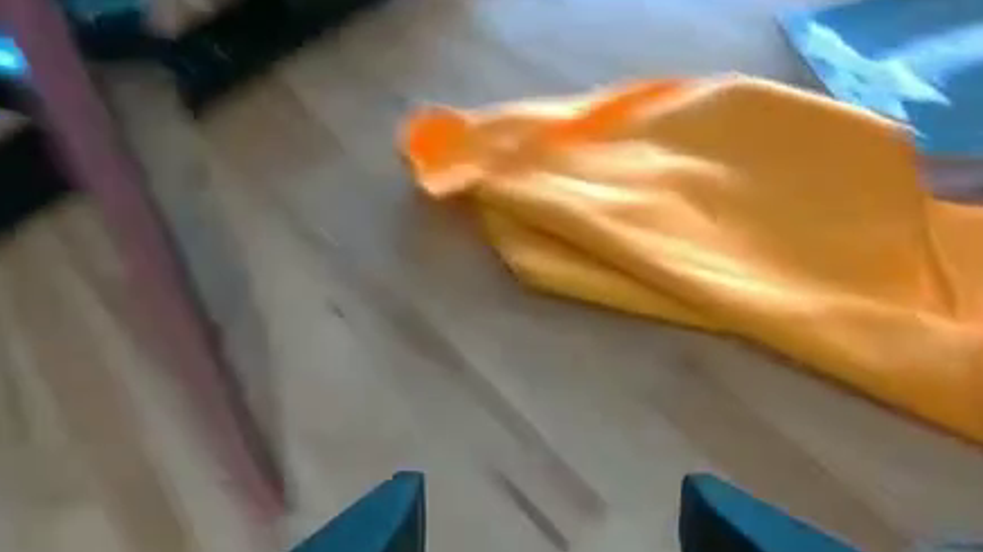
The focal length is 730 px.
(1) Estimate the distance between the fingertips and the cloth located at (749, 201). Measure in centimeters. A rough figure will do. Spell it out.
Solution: twenty-eight centimetres
